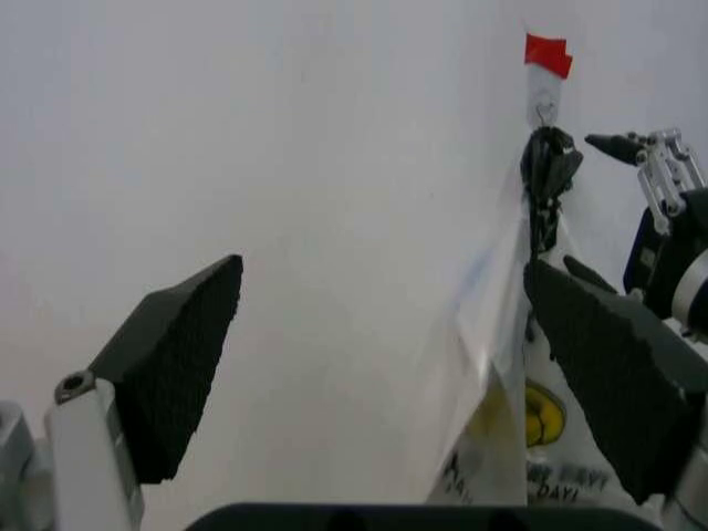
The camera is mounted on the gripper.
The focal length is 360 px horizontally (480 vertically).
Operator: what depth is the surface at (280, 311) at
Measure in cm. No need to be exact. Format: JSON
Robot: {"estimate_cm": 43}
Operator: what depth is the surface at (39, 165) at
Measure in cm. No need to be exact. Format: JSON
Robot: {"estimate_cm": 38}
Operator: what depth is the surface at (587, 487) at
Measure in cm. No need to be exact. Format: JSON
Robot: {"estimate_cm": 45}
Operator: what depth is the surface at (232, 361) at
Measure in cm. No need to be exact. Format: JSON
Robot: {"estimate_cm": 43}
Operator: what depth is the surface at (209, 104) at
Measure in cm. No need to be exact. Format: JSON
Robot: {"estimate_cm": 40}
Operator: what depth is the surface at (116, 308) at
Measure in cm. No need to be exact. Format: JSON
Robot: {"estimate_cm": 41}
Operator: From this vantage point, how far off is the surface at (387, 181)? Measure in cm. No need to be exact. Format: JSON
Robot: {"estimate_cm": 43}
